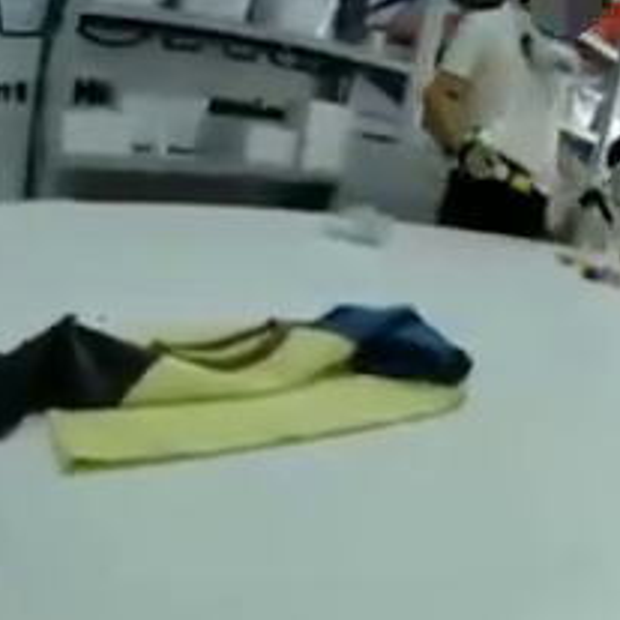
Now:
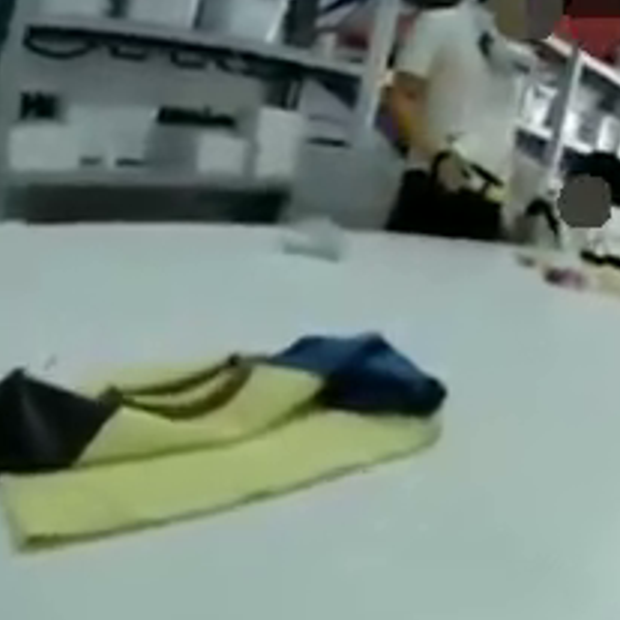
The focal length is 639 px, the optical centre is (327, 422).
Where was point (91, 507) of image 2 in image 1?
[134, 439]
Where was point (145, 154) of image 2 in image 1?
[195, 142]
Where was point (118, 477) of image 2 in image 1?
[160, 416]
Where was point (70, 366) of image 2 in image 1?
[117, 322]
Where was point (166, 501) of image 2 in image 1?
[203, 440]
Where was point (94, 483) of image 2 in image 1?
[137, 420]
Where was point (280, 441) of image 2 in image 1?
[313, 396]
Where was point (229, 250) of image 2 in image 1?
[274, 232]
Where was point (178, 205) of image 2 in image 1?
[227, 191]
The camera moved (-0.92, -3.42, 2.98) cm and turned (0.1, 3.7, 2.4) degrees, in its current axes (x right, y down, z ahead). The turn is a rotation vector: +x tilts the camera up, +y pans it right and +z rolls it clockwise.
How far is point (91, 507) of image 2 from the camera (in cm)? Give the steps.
In image 1: (134, 439)
Lens distortion: too large to triangulate
Depth ≈ 38.2 cm
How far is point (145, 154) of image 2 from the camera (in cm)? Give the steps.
In image 1: (195, 142)
Lens distortion: too large to triangulate
Depth ≈ 234.0 cm
